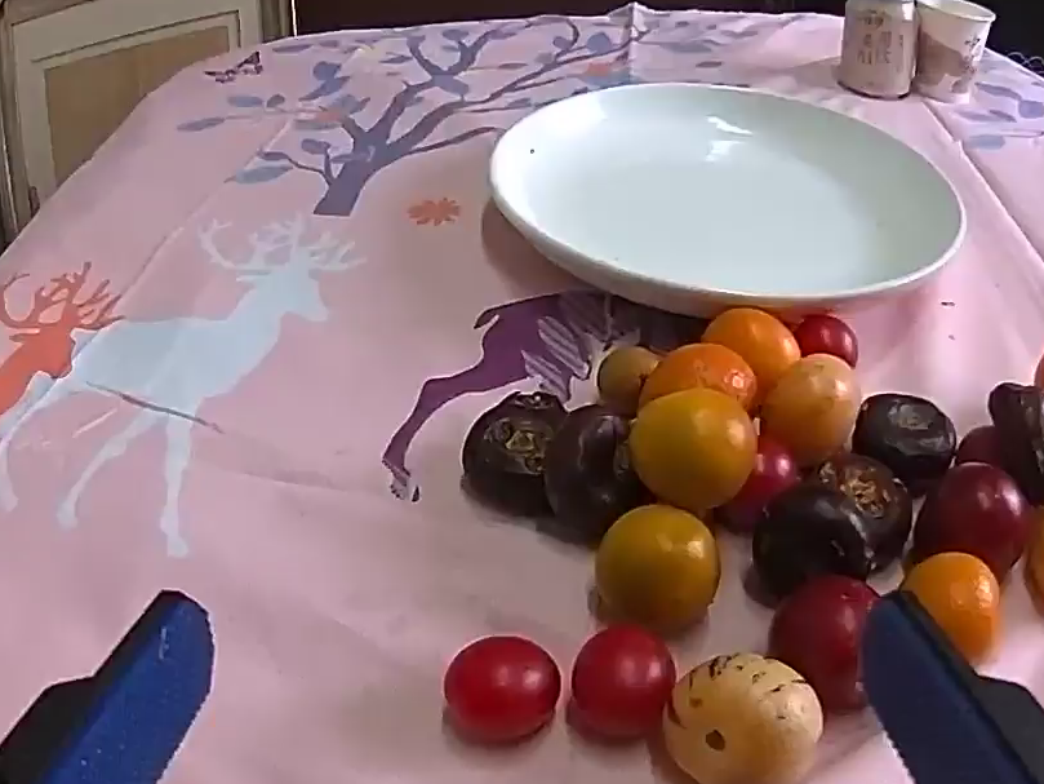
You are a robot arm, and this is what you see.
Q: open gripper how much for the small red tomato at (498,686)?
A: 0.031 metres
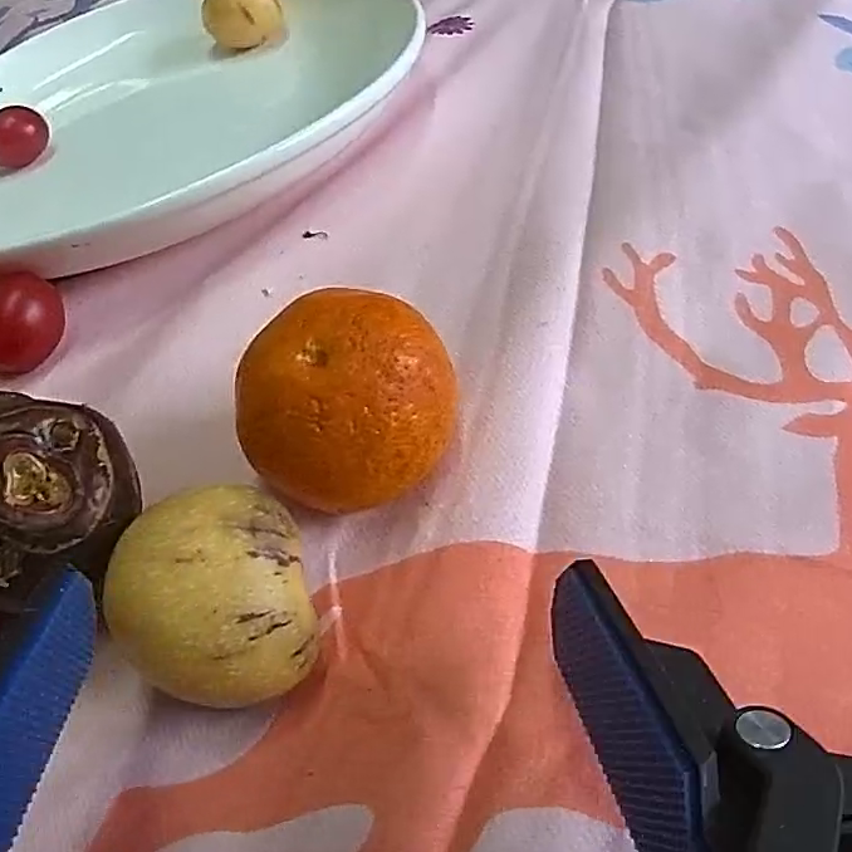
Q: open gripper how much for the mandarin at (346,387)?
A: 0.045 metres
